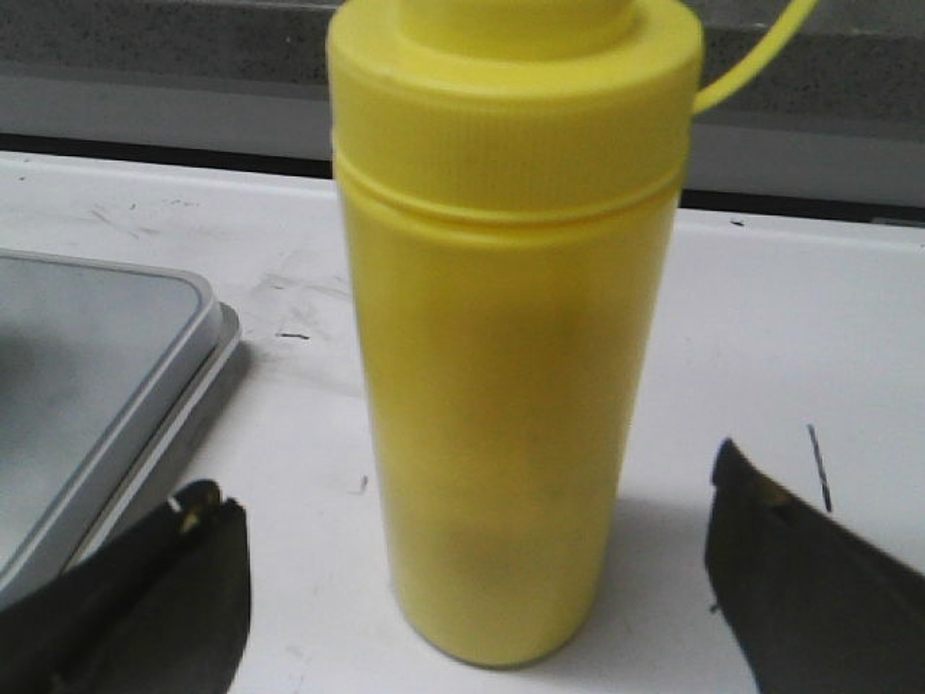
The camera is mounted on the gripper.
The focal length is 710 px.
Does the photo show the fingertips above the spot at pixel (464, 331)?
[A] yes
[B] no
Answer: B
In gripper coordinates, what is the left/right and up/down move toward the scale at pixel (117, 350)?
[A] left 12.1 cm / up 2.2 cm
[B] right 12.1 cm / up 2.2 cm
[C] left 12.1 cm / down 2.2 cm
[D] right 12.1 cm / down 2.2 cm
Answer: C
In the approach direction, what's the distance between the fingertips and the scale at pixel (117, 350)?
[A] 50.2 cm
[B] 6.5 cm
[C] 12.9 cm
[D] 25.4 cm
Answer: C
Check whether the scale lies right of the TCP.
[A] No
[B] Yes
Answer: A
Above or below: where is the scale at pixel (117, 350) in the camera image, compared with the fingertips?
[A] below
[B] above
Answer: B
